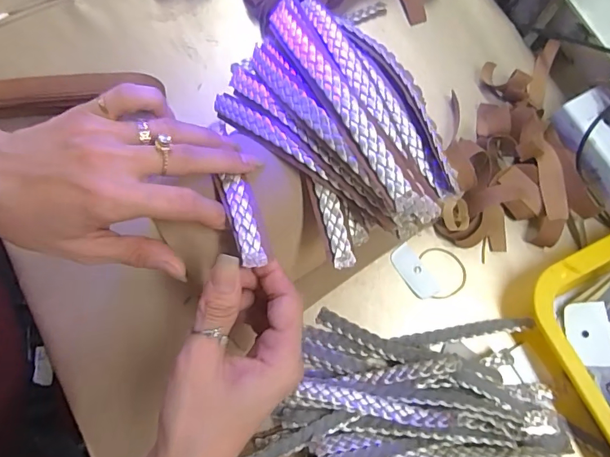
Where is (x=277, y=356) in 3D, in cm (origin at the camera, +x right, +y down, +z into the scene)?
(-1.4, 6.9, 23.5)

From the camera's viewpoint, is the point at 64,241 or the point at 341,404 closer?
the point at 64,241

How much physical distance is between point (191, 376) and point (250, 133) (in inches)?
6.22

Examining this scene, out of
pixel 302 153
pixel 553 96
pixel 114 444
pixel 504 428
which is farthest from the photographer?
pixel 553 96

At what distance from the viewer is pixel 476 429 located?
12.31 inches

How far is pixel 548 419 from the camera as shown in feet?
1.13

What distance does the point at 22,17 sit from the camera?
45.0 cm

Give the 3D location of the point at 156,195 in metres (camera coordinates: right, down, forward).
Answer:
(-0.078, -0.017, 0.235)

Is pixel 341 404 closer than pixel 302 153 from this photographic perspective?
No

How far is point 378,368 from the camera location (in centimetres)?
33.8

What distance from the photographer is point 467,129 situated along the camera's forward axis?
1.403ft

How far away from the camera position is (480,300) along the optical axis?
373 millimetres

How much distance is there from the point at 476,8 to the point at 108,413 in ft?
1.71

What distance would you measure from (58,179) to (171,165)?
0.181ft

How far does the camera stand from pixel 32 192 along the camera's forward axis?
0.23 metres

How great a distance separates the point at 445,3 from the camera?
1.490ft

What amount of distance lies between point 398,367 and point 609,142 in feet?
0.90

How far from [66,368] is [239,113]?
260 mm

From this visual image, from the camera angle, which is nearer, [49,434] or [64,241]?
[64,241]

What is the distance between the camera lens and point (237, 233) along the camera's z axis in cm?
25.7

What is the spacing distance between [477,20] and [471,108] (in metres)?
0.10

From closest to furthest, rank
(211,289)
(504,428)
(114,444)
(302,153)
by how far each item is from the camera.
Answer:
1. (211,289)
2. (302,153)
3. (504,428)
4. (114,444)

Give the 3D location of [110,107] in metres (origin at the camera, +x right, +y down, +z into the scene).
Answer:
(-0.106, -0.066, 0.244)
